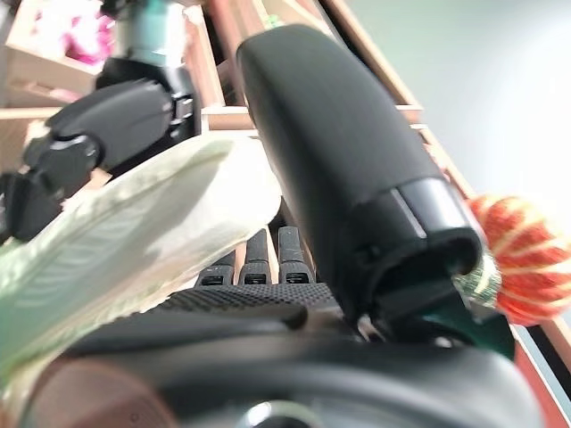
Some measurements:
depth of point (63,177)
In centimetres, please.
13.8 cm.
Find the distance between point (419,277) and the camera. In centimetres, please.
6.1 cm.
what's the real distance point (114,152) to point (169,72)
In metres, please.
0.076 m.
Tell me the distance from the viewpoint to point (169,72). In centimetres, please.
19.5 cm.
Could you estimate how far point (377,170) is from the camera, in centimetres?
5.8 cm.
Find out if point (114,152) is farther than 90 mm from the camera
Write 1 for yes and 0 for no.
1
